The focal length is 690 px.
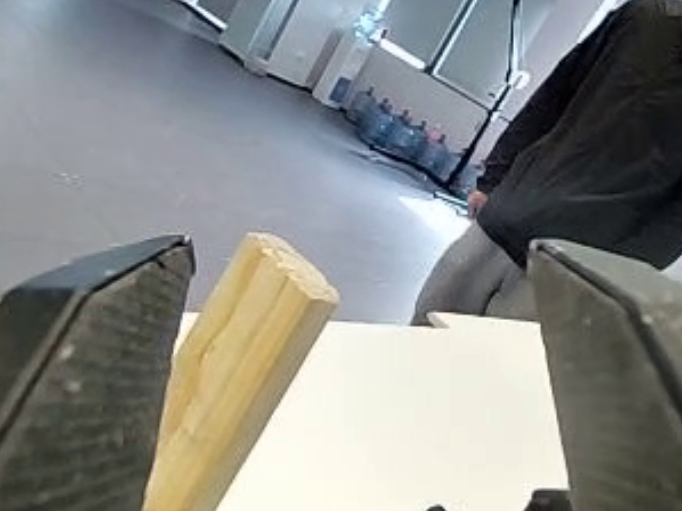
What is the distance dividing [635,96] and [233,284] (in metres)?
1.178

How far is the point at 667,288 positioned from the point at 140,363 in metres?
0.061

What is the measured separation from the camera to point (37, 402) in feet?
0.209

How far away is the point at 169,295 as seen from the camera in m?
0.094

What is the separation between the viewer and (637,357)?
6.5 centimetres

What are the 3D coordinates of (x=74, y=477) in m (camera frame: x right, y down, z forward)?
(-0.026, 0.022, 0.072)

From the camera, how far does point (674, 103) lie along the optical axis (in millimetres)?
1176

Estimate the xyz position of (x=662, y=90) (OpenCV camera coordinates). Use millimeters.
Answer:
(573, -295, 1192)

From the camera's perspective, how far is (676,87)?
3.882ft

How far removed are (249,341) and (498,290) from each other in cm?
130.3

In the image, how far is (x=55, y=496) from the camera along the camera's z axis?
0.224 ft

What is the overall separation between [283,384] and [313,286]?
1.21 inches

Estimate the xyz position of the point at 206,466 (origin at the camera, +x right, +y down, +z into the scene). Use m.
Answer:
(-0.039, 0.061, 0.206)

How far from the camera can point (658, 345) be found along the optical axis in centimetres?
6.4

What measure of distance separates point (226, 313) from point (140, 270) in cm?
13.3

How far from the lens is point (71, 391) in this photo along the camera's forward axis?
70 millimetres

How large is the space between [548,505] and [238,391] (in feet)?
0.467

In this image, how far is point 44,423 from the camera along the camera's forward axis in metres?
0.065
